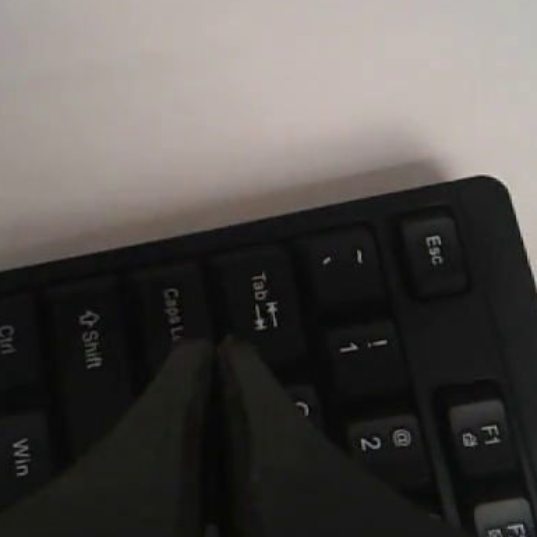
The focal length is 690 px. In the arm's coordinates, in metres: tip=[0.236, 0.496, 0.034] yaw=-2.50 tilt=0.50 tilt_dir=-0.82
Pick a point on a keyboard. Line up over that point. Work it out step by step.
Keyboard: pixel (391, 307)
Going straight down, the gripper lands at: (218, 398)
Offset right in the picture: about 0.037 m
Offset up in the picture: about 0.021 m
Picture right, in the arm's axes = (cos(yaw), sin(yaw)) = (cos(-2.50), sin(-2.50)) = (-0.801, -0.598)
Picture up, in the arm's axes = (-sin(yaw), cos(yaw)) = (0.598, -0.801)
Move = offset right * picture right + offset up * picture up = 0.037 * (-0.801, -0.598) + 0.021 * (0.598, -0.801) = (-0.017, -0.039) m
New position = tip + move = (0.236, 0.496) + (-0.017, -0.039) = (0.219, 0.457) m
Distance to move = sqrt((-0.017)^2 + (-0.039)^2) = 0.043 m
Lined up before the move (within 0.02 m)? 0.043 >= 0.02, so no
